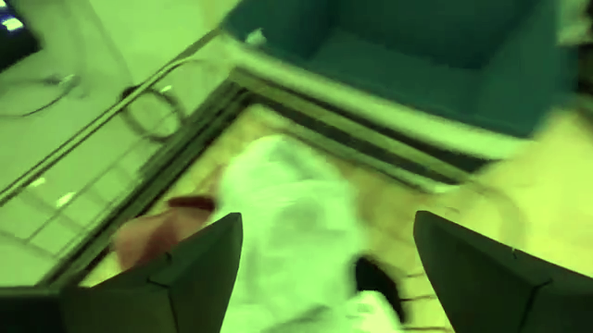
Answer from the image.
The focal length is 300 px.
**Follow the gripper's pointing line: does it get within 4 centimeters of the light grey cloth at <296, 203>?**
Yep

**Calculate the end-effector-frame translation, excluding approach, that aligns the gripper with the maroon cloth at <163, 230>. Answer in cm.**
Left by 9 centimeters and down by 4 centimeters

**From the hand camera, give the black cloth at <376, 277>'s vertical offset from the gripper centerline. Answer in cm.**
Down by 13 centimeters

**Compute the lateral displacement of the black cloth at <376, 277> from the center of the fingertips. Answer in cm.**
Right by 6 centimeters

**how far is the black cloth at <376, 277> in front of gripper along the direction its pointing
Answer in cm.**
12 centimeters

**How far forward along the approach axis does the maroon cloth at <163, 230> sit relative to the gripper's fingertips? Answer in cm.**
6 centimeters

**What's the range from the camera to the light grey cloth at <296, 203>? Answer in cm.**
16 centimeters

